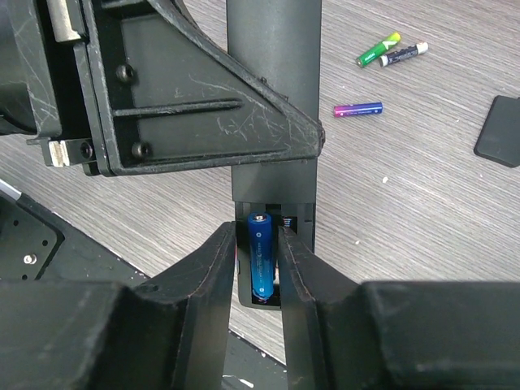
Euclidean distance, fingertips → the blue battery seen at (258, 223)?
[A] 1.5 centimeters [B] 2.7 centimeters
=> A
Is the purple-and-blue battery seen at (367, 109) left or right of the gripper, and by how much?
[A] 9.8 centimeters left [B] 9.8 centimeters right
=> B
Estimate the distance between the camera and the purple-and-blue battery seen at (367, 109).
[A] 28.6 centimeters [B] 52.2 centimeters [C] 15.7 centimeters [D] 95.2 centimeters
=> A
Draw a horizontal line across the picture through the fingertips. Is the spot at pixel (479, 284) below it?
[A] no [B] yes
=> B
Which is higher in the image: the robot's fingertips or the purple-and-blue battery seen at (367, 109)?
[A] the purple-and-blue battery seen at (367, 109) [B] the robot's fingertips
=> A
